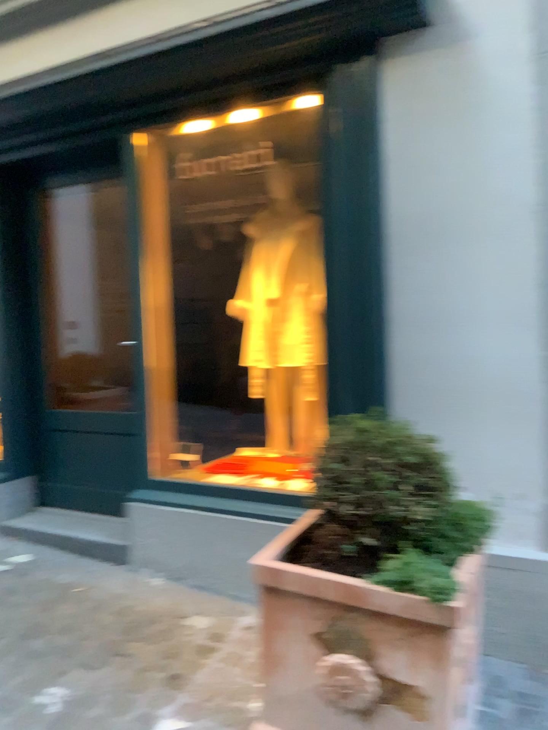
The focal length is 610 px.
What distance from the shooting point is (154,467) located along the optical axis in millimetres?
3012

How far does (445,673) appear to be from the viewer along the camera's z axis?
155cm

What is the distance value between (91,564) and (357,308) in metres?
1.77

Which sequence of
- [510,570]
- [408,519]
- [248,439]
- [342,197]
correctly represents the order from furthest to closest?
[248,439], [342,197], [510,570], [408,519]

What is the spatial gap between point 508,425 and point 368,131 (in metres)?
1.21

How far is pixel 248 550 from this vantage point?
2.69m

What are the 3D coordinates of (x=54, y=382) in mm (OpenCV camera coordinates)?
(-1274, 147, 3549)

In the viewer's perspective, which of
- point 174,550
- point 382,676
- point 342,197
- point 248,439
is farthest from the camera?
point 248,439

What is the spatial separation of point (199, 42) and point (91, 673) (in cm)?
237

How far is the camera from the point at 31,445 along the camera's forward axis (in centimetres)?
371

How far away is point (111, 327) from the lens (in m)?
2.90

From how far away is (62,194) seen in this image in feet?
11.7

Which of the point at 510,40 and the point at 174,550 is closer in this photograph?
the point at 510,40

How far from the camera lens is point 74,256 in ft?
11.7

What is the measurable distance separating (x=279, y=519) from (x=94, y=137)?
6.50 feet

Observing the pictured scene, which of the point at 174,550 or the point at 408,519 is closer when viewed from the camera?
the point at 408,519

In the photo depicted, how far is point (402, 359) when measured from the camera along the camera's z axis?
7.56 ft

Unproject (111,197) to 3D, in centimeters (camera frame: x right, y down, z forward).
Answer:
(-78, -77, 293)

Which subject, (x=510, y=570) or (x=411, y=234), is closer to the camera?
(x=510, y=570)

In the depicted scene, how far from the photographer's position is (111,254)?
2.89 meters

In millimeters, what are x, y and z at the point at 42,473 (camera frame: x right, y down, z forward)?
(-1373, 696, 3635)

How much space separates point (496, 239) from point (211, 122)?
55.4 inches

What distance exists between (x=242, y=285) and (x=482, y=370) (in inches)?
58.8
